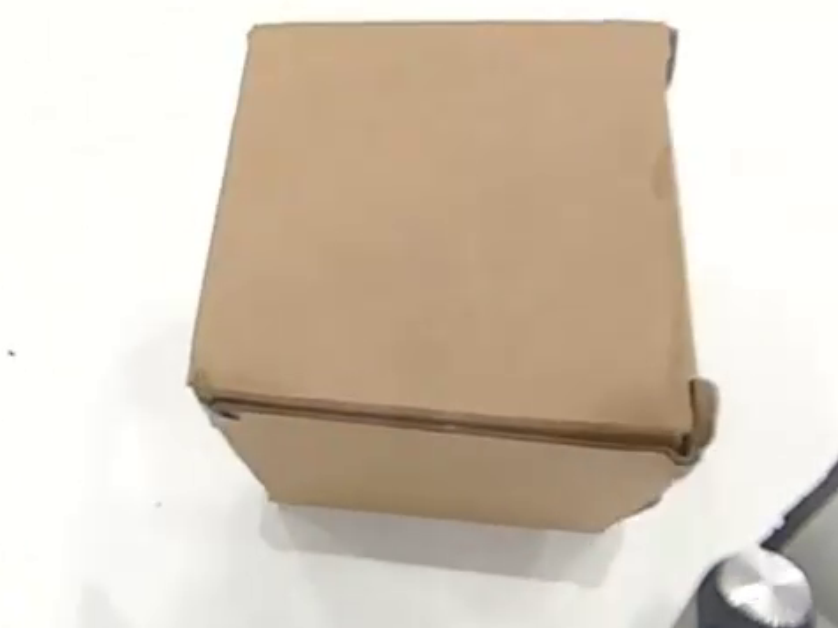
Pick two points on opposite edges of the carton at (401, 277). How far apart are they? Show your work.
Real size ≈ 8.2 cm
Edges: (203, 277), (687, 277)
Size in the image = 687 − 203 = 484 px
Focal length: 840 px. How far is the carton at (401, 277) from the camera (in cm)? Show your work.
Depth = focal length × real size ÷ size in the image = 840 × 8.2 ÷ 484 = 14.2 cm
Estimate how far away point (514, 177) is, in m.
0.15
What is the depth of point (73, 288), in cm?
24.3
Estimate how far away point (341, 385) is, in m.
0.14
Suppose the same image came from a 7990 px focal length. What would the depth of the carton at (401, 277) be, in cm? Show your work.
Depth = focal length × real size ÷ size in the image = 7990 × 8.2 ÷ 484 = 135.4 cm
